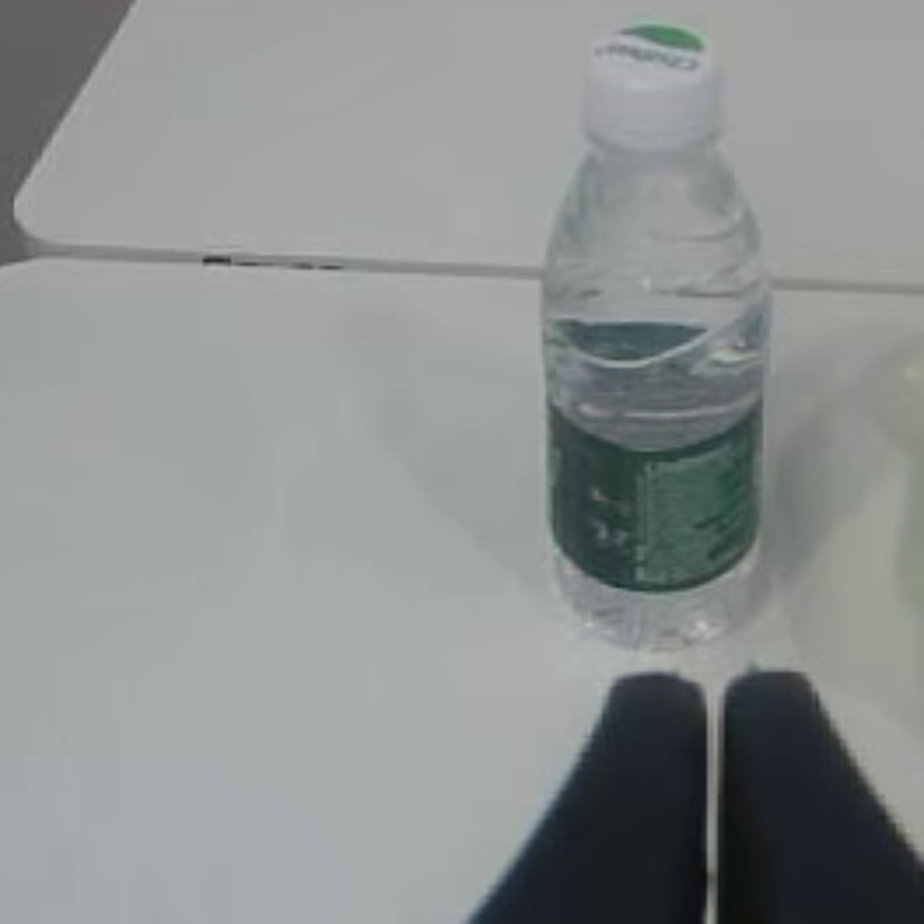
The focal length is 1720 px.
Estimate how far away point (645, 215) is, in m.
0.399
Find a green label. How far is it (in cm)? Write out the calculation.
Position in the image: (659, 523)
Endpoints: (551, 500), (757, 500)
Span in pixels = 757 - 551 = 206 px
Actual span ~ 5.4 cm
Distance from the camera = focal length * actual span / span in pixels = 1720 * 5.4 / 206 = 45.1 cm
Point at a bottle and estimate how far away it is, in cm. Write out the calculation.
Position in the image: (659, 299)
Endpoints: (544, 336), (768, 336)
Span in pixels = 768 - 544 = 224 px
Actual span ~ 5.5 cm
Distance from the camera = focal length * actual span / span in pixels = 1720 * 5.5 / 224 = 42.2 cm
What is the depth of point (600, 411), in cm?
42.1
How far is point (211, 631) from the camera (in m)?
0.484
